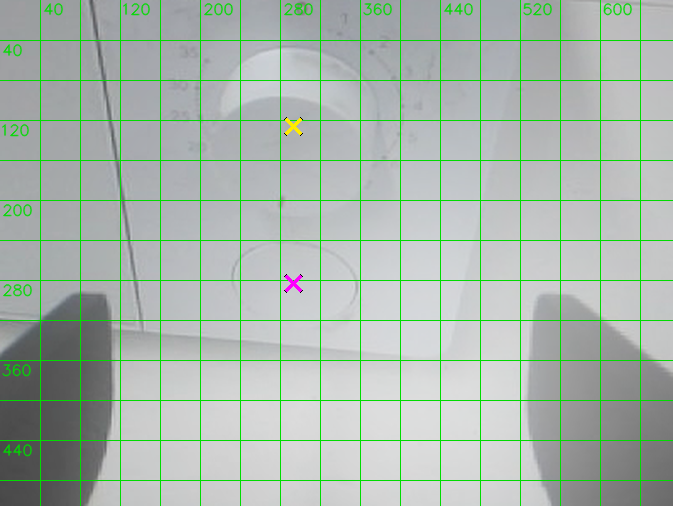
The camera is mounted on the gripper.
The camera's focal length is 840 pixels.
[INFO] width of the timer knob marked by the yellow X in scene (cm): 3.4
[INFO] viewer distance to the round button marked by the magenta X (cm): 23.8
